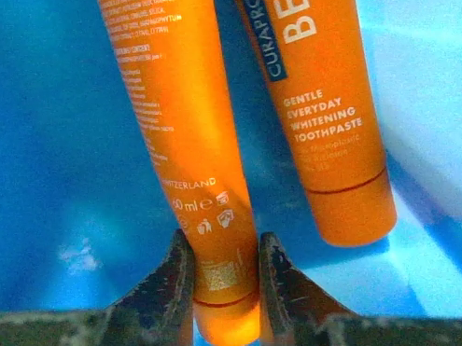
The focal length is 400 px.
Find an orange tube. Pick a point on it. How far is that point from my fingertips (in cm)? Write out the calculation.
Where the fingertips would meet: pixel (231, 241), depth ≈ 14.9 cm
Orange tube: pixel (297, 4), depth ≈ 10.9 cm
Ahead = object depth - fingertip depth = 10.9 - 14.9 = -4.0 cm
Right of the fingertips ≈ 1.8 cm
Down from the fingertips ≈ -6.9 cm
Total distance = sqrt(ahead^2 + right^2 + down^2) = sqrt((-4.0)^2 + 1.8^2 + (-6.9)^2) = 8.2 cm
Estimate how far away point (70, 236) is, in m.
0.17
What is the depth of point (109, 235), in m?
0.17
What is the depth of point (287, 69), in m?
0.12
